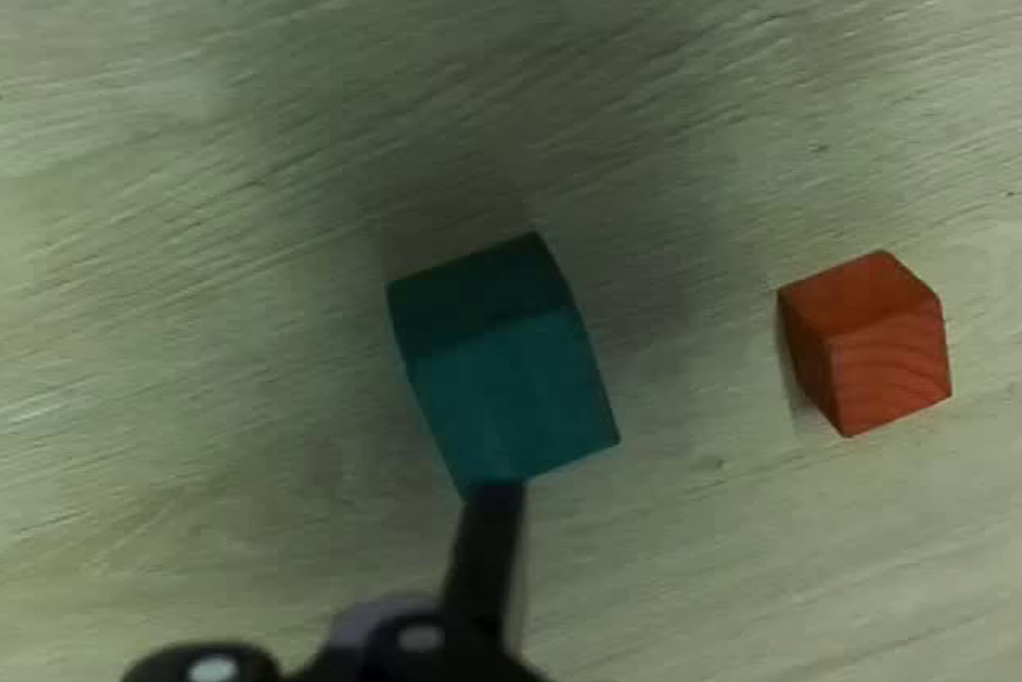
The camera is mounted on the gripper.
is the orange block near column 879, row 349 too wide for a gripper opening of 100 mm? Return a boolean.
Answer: False
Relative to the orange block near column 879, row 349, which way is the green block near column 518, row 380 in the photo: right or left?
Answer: Left.
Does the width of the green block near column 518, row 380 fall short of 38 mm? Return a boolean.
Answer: False
